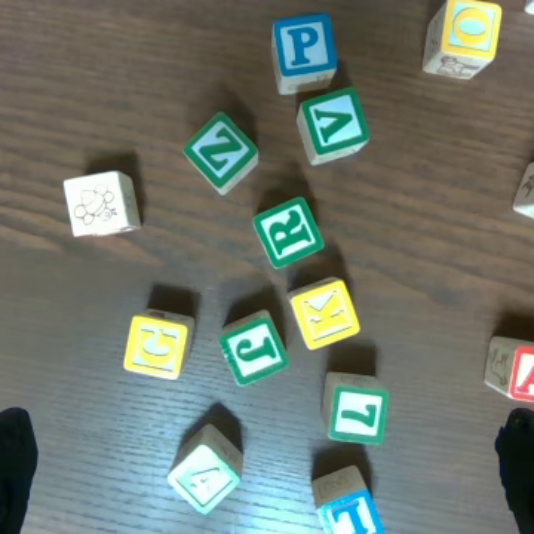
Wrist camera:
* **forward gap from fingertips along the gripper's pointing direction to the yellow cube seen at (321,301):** 151 millimeters.
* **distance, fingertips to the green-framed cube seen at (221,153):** 184 millimeters.
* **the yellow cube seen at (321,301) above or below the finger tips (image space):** Above.
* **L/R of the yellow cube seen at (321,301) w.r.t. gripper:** Right.
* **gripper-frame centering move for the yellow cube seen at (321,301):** Right 31 millimeters / down 57 millimeters.
